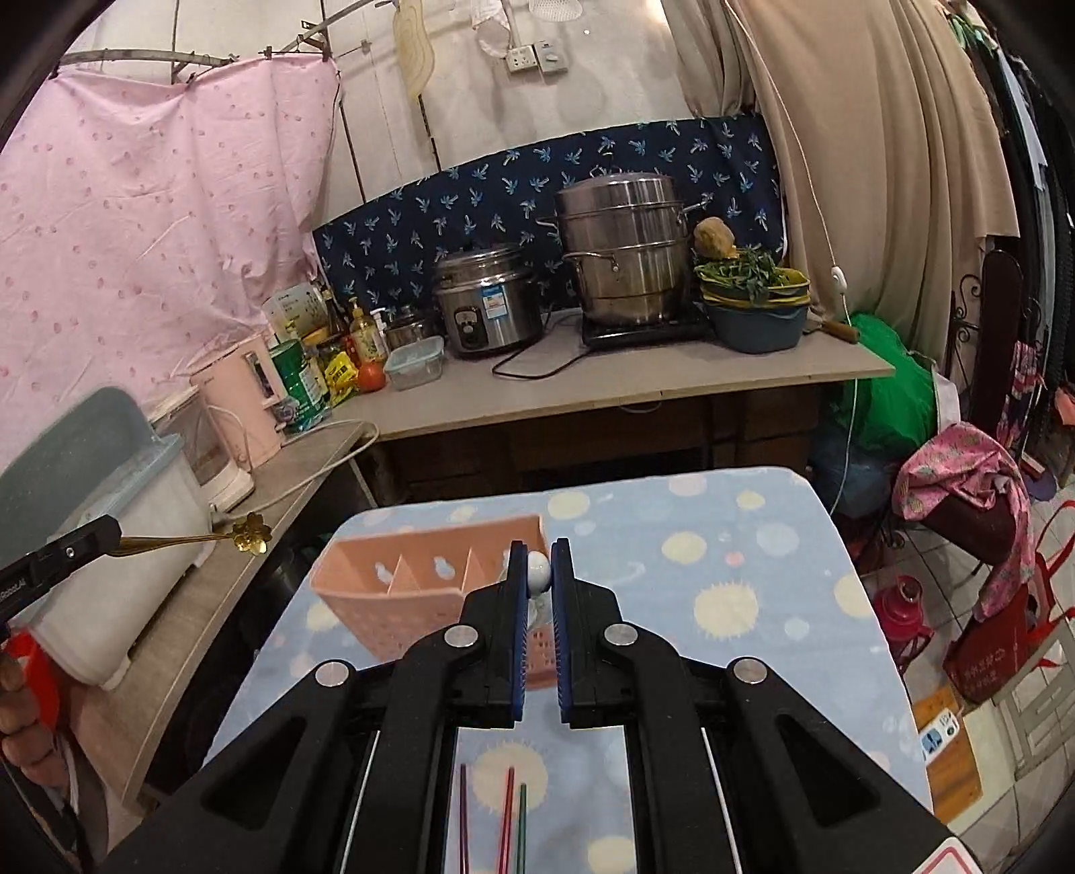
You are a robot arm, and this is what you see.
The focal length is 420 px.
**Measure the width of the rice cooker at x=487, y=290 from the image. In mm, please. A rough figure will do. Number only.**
241

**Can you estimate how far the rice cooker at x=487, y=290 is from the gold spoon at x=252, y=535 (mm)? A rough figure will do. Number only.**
816

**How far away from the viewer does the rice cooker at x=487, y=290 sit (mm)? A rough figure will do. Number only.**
906

